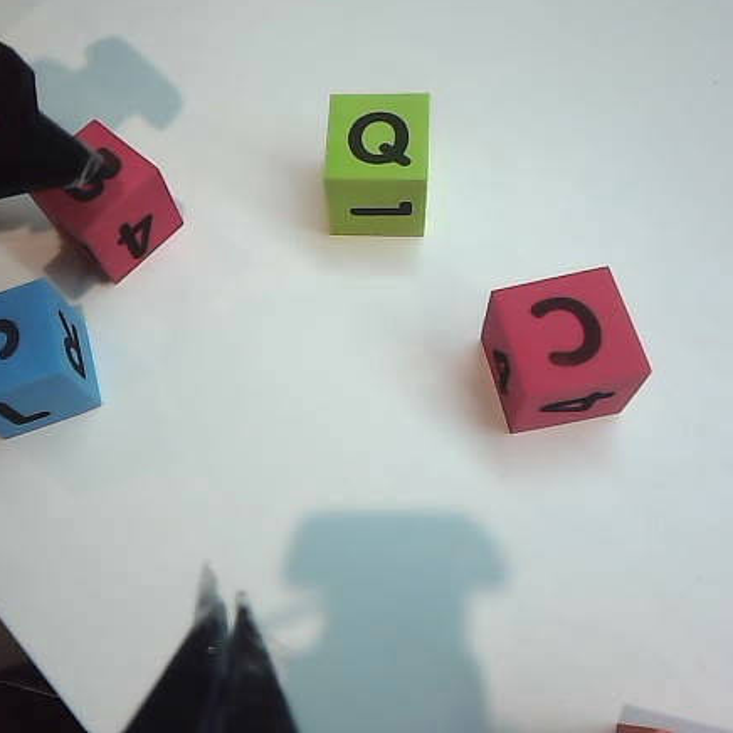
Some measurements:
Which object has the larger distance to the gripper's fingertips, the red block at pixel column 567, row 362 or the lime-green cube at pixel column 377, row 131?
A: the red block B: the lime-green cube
B
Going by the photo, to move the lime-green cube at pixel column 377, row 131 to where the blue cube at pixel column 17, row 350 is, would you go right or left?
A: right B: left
B
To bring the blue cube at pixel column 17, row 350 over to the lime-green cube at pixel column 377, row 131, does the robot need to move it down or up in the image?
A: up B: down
A
